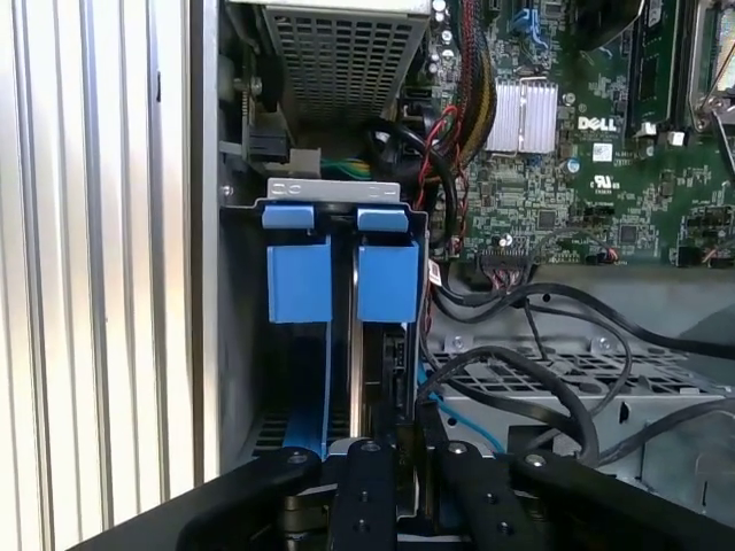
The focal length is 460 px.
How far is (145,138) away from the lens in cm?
29.1

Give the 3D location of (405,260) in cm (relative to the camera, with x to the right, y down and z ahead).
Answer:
(1.3, -0.7, 15.4)

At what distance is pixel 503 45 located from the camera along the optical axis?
0.929 ft

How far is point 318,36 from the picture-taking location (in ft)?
0.507

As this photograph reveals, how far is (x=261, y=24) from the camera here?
0.149 metres

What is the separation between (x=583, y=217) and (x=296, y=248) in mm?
226

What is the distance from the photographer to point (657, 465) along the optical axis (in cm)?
22.0

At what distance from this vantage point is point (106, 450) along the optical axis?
30.2 cm

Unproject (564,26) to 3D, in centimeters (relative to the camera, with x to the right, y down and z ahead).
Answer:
(12.6, -16.2, 28.6)

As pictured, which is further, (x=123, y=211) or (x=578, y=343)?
(x=578, y=343)

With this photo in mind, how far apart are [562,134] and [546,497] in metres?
0.261

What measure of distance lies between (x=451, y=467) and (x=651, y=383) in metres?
0.204

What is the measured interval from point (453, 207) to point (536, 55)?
5.43 inches

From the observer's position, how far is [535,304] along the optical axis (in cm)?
31.5

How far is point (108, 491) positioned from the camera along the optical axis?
30.4cm

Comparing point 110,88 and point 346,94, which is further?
point 110,88

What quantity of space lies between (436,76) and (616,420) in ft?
0.720

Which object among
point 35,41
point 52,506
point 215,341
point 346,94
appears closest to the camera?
point 215,341

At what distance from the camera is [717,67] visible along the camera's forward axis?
11.65 inches

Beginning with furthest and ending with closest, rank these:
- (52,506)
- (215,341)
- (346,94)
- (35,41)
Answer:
(52,506) → (35,41) → (346,94) → (215,341)

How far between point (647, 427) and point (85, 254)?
13.26 inches

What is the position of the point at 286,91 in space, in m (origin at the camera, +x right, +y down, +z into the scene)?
(-0.034, -0.081, 0.193)
